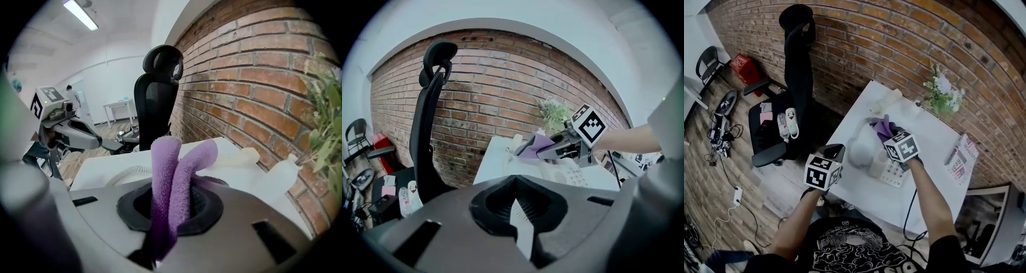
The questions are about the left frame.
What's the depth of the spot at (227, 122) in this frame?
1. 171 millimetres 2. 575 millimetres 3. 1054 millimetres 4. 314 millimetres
4
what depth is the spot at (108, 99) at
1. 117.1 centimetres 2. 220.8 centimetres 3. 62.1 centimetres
2
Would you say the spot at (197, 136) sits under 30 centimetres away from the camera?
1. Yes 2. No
2
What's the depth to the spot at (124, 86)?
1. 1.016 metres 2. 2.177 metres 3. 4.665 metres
2
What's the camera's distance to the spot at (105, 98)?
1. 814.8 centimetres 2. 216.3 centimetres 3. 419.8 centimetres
2
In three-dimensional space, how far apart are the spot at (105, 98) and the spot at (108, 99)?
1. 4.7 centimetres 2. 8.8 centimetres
2
